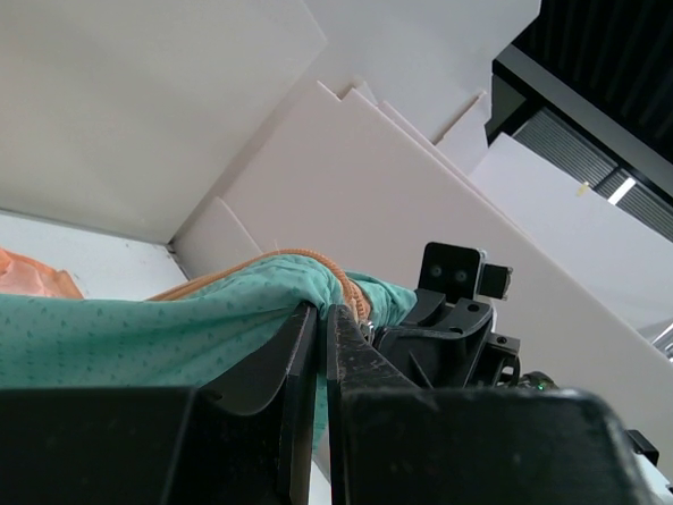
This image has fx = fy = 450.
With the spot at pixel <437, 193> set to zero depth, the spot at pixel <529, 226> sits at 106.0 centimeters.
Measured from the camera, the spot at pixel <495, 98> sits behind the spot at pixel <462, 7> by 273.7 centimeters.
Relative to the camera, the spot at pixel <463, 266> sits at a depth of 30.9 centimeters.
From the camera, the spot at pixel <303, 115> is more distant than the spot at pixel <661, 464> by 29.2 centimeters.
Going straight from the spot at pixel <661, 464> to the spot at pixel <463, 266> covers 58.3 centimeters.
